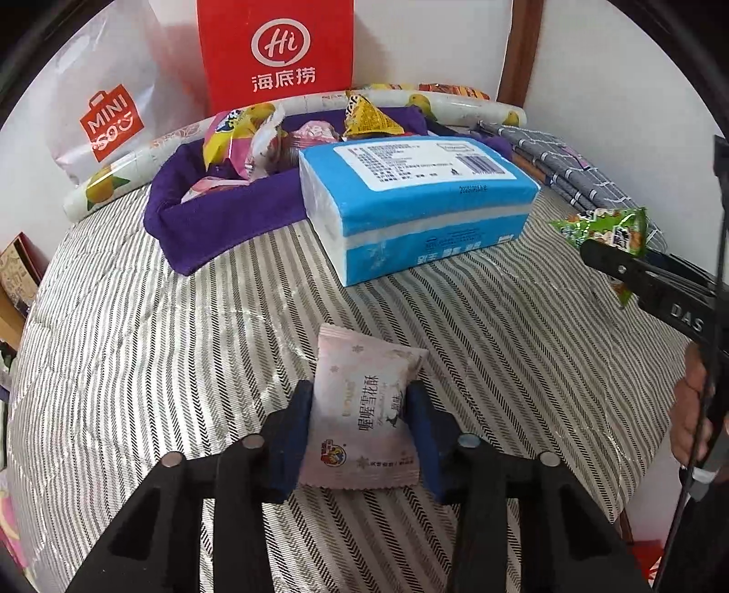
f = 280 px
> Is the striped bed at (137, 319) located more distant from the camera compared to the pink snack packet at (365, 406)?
yes
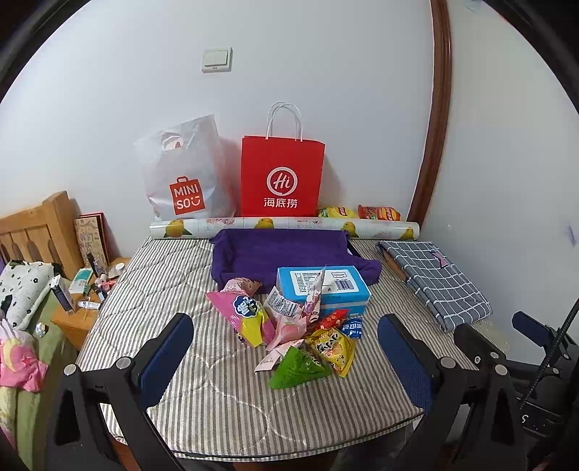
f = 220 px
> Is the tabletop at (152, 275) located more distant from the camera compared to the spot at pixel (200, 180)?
no
